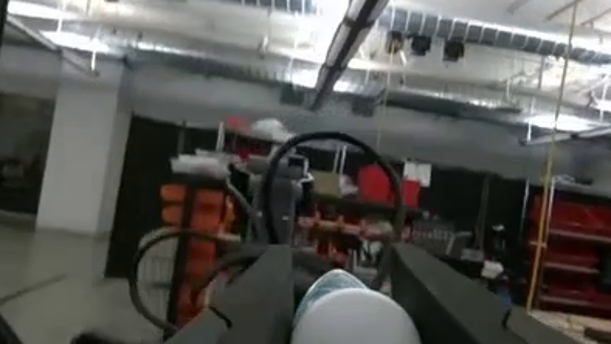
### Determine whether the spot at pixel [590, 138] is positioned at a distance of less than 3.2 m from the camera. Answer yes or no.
no

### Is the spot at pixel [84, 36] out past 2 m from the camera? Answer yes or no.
yes

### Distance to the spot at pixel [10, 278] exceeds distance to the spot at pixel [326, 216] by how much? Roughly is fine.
around 1.6 m

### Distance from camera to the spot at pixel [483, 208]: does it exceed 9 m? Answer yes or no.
no

